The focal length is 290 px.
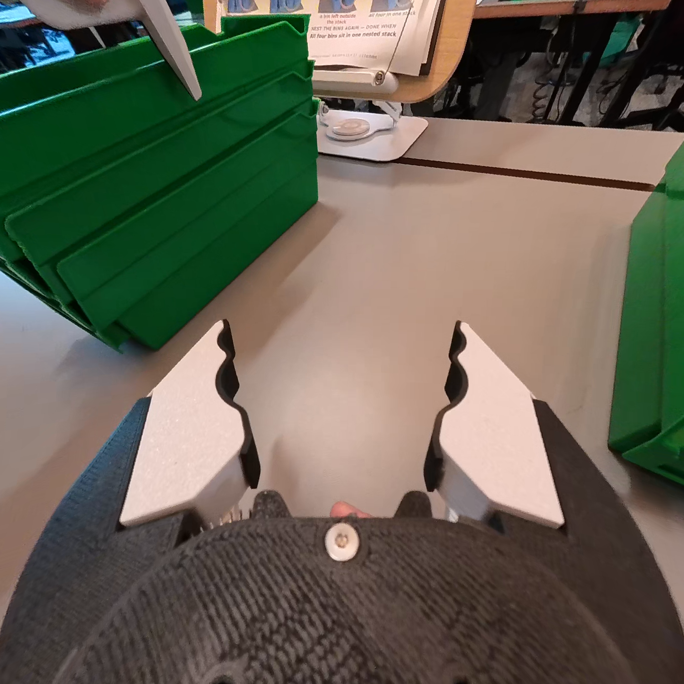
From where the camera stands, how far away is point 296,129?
11.25 inches

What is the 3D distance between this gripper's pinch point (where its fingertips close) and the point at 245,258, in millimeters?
190

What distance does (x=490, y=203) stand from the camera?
1.117ft

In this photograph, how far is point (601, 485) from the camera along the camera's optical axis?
0.063 m

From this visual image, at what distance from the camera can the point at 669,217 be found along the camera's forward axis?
0.711ft

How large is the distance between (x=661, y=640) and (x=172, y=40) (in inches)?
11.09

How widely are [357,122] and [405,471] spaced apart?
544mm

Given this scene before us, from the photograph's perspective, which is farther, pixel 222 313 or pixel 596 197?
pixel 596 197

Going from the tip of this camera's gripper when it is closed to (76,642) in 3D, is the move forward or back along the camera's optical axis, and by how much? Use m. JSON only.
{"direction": "back", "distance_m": 0.111}

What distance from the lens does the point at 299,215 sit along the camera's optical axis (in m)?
0.348

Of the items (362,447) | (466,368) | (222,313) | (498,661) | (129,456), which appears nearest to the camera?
(498,661)

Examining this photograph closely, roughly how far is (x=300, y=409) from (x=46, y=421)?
19.5 cm

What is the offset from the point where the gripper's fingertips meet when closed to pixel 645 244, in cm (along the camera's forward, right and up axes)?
(8.8, 25.4, 6.7)

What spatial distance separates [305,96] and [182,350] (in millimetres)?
269

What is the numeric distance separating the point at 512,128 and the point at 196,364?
1.926 ft

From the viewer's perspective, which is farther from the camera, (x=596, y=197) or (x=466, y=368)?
(x=596, y=197)

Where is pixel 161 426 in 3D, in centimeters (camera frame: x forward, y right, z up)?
(7.5, -4.7, -2.2)

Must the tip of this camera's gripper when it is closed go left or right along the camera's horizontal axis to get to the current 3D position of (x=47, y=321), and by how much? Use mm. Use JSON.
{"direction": "left", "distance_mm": 290}

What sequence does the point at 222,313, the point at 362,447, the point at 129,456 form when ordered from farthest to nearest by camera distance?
the point at 222,313 > the point at 362,447 > the point at 129,456

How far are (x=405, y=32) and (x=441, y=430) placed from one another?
40.9 cm

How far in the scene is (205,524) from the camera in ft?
0.207

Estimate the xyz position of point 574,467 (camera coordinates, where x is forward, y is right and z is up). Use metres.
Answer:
(0.066, 0.054, -0.029)

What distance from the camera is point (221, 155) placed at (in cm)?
23.0

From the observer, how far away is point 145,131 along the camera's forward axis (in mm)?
178

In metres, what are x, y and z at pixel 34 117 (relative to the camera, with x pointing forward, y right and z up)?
(0.135, -0.145, 0.106)

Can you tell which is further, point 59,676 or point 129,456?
point 129,456

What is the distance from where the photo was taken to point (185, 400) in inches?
3.26
